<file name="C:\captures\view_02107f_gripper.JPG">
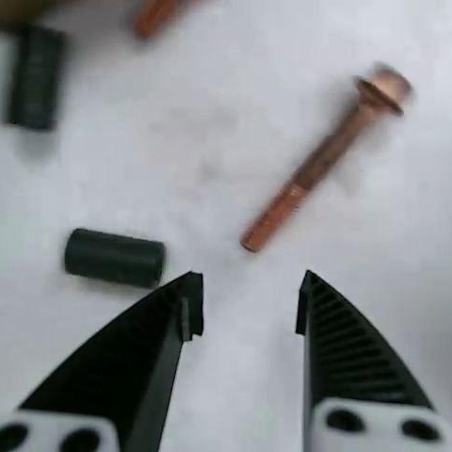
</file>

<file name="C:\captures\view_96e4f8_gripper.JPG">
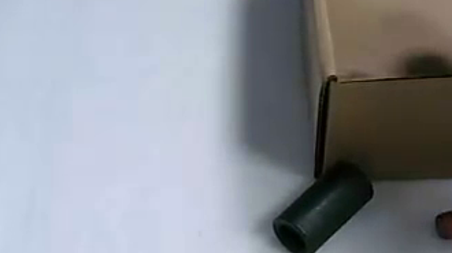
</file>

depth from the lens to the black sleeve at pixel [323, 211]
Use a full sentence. The depth of the black sleeve at pixel [323, 211] is 8.3 inches.
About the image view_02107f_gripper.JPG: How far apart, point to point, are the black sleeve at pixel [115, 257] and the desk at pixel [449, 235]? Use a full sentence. A string stretched from the black sleeve at pixel [115, 257] to the desk at pixel [449, 235] would measure 4.8 inches.
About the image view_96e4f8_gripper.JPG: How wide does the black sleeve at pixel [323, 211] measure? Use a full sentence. The black sleeve at pixel [323, 211] is approximately 0.7 inches in width.
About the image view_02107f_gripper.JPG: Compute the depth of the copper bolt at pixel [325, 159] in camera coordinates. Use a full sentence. The depth of the copper bolt at pixel [325, 159] is 6.0 inches.
